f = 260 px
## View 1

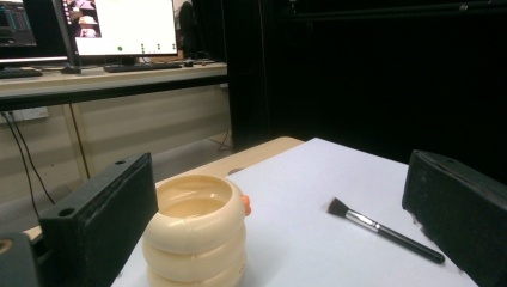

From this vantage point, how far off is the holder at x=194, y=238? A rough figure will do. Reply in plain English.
About 0.2 metres.

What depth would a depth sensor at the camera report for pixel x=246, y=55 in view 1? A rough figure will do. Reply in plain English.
About 1.4 metres from the camera.

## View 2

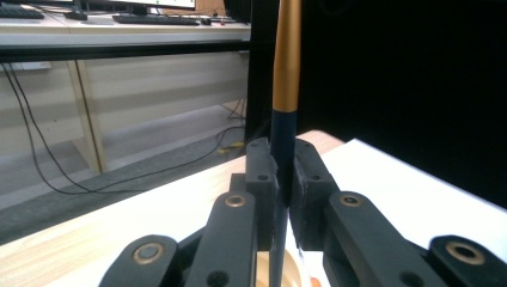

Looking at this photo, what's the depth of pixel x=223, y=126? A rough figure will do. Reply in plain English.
It's about 2.1 metres away.

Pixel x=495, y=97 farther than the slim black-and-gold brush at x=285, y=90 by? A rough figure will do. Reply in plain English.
Depth difference is 0.8 metres.

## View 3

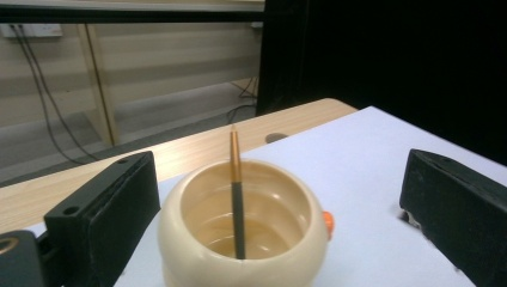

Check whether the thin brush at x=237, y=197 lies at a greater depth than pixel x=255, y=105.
no

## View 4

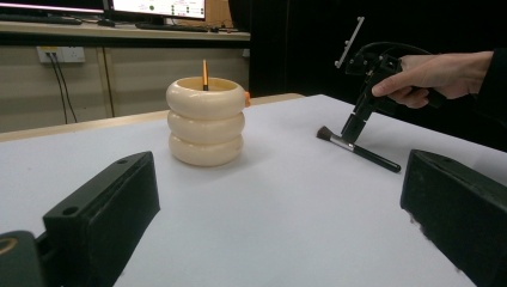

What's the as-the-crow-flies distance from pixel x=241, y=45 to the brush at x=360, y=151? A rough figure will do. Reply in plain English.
Approximately 1.1 metres.

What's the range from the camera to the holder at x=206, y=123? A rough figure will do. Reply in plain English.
Maybe 0.3 metres.

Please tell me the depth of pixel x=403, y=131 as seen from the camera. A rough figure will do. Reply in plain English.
0.5 metres, roughly.

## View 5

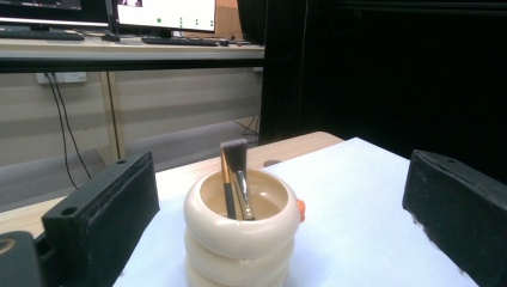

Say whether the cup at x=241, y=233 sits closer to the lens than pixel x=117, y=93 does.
yes

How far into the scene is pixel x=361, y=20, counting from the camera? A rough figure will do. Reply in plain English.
1.2 metres.

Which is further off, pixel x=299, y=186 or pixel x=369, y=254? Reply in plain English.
Pixel x=299, y=186 is further.

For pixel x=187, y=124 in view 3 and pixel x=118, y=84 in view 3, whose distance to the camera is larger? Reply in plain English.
Pixel x=187, y=124 in view 3, I'd say.

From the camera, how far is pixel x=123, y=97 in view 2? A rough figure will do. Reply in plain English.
That's 1.3 metres.

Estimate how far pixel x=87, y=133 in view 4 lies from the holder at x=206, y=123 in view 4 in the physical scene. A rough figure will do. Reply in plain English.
About 0.2 metres.

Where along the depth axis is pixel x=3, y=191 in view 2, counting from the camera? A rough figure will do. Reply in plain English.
About 1.1 metres from the camera.

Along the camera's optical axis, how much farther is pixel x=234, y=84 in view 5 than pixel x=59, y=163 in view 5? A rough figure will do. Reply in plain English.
By about 0.5 metres.

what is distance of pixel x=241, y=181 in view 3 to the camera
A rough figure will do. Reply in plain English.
It's 0.2 metres away.

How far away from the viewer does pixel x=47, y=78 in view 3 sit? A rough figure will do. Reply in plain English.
Estimated at 1.0 metres.

